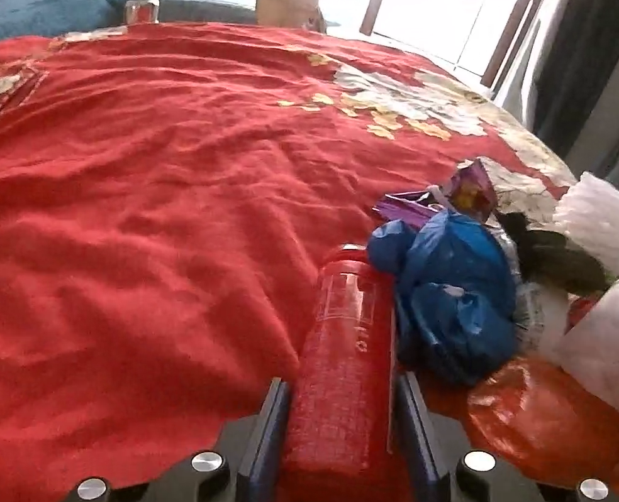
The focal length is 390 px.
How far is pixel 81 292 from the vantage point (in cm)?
13.2

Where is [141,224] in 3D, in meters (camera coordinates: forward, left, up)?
(0.165, 0.076, 0.014)

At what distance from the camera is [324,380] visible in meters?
0.104

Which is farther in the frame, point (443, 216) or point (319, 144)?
point (319, 144)

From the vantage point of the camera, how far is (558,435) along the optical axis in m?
0.089

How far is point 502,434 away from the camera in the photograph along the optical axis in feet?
0.313

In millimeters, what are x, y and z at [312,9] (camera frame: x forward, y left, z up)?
(819, 4, 595)

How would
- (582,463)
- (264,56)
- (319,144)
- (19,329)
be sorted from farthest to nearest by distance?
(264,56)
(319,144)
(19,329)
(582,463)

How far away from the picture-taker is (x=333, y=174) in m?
0.220

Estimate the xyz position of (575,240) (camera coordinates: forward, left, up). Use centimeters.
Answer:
(16.5, -13.5, 0.9)

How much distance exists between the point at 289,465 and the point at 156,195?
14.5cm

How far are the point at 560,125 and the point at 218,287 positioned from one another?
204.7 centimetres

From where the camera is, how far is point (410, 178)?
9.78 inches

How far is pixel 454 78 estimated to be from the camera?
1.725 feet

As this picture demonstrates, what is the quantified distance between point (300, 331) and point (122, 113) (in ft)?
0.665

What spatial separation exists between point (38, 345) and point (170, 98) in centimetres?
20.6

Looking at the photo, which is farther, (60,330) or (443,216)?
(443,216)

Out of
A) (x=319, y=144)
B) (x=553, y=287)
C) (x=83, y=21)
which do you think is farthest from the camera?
(x=83, y=21)

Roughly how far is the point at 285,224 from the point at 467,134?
246mm

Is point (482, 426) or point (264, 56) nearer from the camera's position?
point (482, 426)

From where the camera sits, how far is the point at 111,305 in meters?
0.130

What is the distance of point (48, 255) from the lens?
142mm

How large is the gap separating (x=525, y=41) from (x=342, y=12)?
1.127 metres
